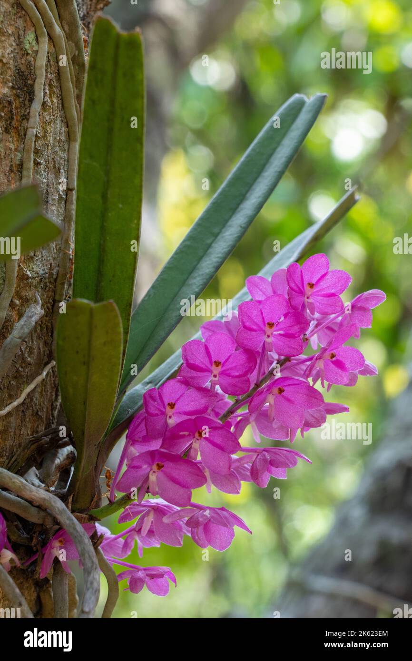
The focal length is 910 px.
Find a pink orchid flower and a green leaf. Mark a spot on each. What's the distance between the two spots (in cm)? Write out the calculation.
Pink orchid flower: pixel (162, 476), depth ~ 32.0 cm
Green leaf: pixel (110, 170), depth ~ 32.3 cm
Offset in the image plane ~ 11.0 cm
Depth offset = 32.3 - 32.0 = 0.3 cm
Distance = sqrt(offset in the image plane**2 + depth offset**2) = sqrt(11.0**2 + 0.3**2) = 11.0 cm
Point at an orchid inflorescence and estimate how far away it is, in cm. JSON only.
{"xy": [217, 421], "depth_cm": 32.2}
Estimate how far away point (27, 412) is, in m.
0.36
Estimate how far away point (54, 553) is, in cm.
33.5
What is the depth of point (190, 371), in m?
0.33
